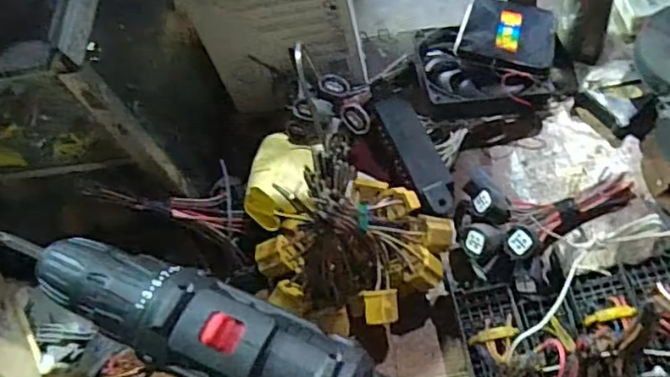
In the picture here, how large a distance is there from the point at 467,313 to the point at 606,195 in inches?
6.68

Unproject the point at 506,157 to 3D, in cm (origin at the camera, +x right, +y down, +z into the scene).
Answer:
(16.7, -3.0, 54.7)

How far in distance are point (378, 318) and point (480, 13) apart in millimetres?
337

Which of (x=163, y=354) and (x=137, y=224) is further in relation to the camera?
(x=137, y=224)

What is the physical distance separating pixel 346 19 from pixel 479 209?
210 millimetres

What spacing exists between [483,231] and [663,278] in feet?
0.485

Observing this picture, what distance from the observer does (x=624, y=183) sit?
0.485 metres

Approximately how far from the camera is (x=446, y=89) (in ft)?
1.754

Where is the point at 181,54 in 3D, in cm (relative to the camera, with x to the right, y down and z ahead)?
(-12.9, -11.5, 51.3)

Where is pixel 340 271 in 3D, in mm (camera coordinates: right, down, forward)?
(6, 65, 467)

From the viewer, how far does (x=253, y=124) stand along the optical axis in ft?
1.987

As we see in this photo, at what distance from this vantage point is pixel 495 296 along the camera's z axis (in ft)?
1.453

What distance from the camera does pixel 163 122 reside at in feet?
1.661

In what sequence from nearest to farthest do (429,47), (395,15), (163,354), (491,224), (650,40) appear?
(163,354)
(491,224)
(650,40)
(429,47)
(395,15)

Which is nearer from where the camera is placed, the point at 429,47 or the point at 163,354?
the point at 163,354

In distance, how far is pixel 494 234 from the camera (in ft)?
1.417

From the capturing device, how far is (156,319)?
0.974 feet

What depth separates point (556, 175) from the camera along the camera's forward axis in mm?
524

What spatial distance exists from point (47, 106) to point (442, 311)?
0.322 meters

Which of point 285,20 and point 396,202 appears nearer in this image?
point 396,202

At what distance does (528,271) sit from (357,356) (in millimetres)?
204

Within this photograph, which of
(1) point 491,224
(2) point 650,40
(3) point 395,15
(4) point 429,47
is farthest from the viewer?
(3) point 395,15

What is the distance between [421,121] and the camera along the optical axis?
535mm
